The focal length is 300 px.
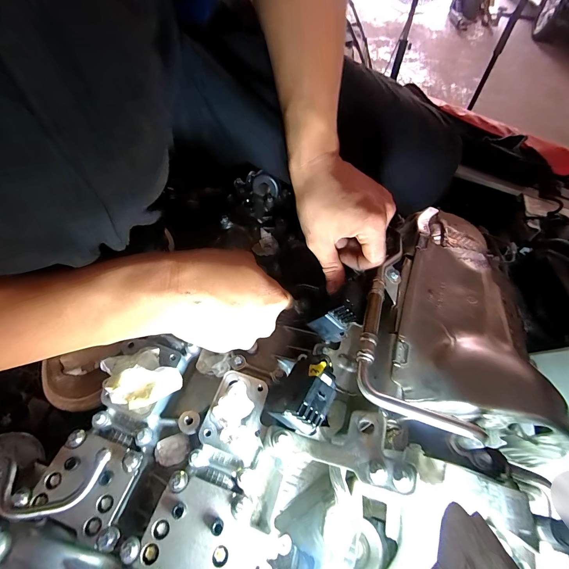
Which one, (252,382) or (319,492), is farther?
(319,492)

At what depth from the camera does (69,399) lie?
304 mm

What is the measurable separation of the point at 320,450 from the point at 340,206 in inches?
8.07

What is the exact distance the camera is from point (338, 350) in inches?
12.65

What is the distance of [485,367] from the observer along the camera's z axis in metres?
0.257

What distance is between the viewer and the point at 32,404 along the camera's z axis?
13.70 inches

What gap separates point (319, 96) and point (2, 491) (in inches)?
14.66

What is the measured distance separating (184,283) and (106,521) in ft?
0.636

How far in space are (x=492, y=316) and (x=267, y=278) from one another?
236 mm

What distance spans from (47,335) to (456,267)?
1.225 feet

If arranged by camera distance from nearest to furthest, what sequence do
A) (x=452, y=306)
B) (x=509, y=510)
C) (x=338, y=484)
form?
1. (x=509, y=510)
2. (x=338, y=484)
3. (x=452, y=306)

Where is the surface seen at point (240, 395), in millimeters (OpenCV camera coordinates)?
(-41, 104, 278)

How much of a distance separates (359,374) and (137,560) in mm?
210

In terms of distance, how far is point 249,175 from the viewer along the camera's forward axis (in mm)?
455

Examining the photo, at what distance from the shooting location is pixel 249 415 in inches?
10.56

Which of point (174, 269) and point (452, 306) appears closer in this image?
point (174, 269)

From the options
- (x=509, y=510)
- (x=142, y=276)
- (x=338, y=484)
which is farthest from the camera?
(x=338, y=484)

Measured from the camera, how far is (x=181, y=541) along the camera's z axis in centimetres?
22.0

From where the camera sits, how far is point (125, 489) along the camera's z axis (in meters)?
0.237

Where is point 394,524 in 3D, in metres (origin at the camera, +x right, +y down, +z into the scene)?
(0.098, 0.213, 0.265)

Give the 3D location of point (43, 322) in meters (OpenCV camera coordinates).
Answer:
(-0.130, 0.021, 0.161)

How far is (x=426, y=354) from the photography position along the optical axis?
27.4cm
